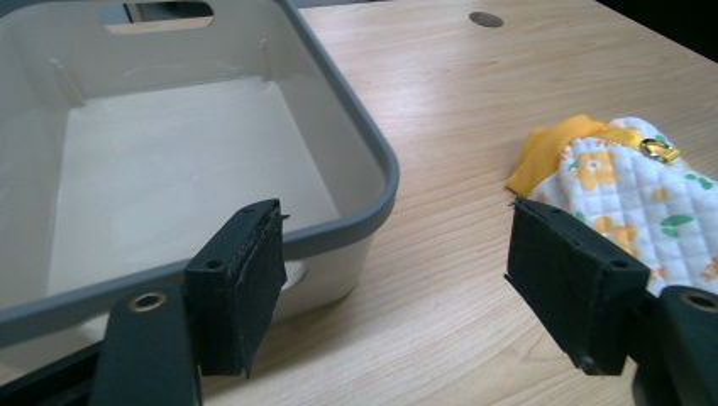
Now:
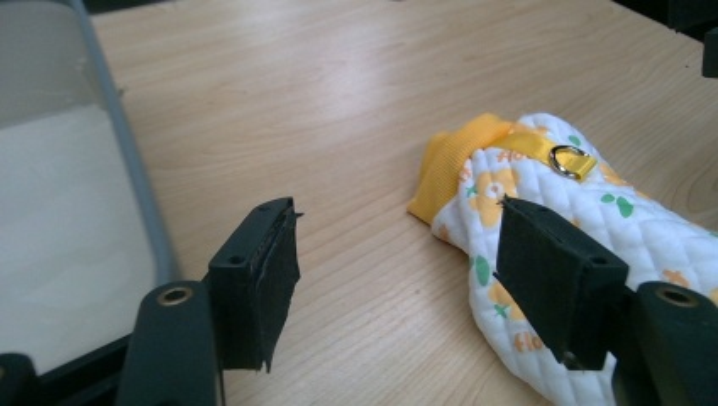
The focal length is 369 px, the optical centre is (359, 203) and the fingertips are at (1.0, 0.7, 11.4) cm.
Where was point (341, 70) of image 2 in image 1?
[446, 76]
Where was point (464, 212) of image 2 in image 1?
[566, 181]
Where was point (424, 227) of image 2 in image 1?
[519, 198]
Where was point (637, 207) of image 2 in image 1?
[715, 184]
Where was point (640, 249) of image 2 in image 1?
[717, 212]
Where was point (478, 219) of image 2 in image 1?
[579, 184]
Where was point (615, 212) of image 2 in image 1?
[697, 186]
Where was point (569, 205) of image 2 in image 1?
[658, 179]
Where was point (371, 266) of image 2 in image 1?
[477, 220]
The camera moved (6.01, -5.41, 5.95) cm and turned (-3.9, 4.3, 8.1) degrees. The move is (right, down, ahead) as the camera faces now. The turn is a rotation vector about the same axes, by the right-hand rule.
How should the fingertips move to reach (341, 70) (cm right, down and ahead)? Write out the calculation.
In image 1: (446, 76)
Lens distortion: small
Corrected for the turn = (446, 76) rotated by (3.9, -4.3, -8.1) degrees = (399, 40)
Parallax in x = 399 - 341 = 58 px
Pixels from centre = 399 - 359 = 40 px
Depth = (focal length * move right - pixels from centre * move ahead) / parallax = (369 * 6.01 - 40 * 5.95) / 58 = (2217.69 - 238) / 58 = 1979.69 / 58 = 34.1 cm
Right of the camera = (x - centre x) * depth / focal length = (341 - 359) * 34.1 / 369 = -1.7 cm
Down from the camera = (y - centre y) * depth / focal length = (70 - 203) * 34.1 / 369 = -12.3 cm
From the fingertips = (right, down, depth) - fingertips = (-1.7, -12.3, 34.1) - (1.0, 0.7, 11.4) = (-2.7, -13.0, 22.7) cm
If I closed now, would that point be between the fingertips? no
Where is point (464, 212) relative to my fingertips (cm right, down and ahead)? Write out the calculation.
In image 1: (566, 181)
Lens distortion: small
Corrected for the turn = (566, 181) rotated by (3.9, -4.3, -8.1) degrees = (526, 131)
Parallax in y = 131 - 212 = -81 px
Pixels from centre = 131 - 203 = -72 px
Depth = (focal length * move down - pixels from centre * move ahead) / parallax = (369 * (-5.41) - (-72) * 5.95) / (-81) = (-1996.29 - (-428.4)) / (-81) = -1567.89 / (-81) = 19.4 cm
Right of the camera = (x - centre x) * depth / focal length = (464 - 359) * 19.4 / 369 = 5.5 cm
Down from the camera = (y - centre y) * depth / focal length = (212 - 203) * 19.4 / 369 = 0.5 cm
From the fingertips = (right, down, depth) - fingertips = (5.5, 0.5, 19.4) - (1.0, 0.7, 11.4) = (4.5, -0.2, 8.0) cm
If I closed now, would that point be between the fingertips? no
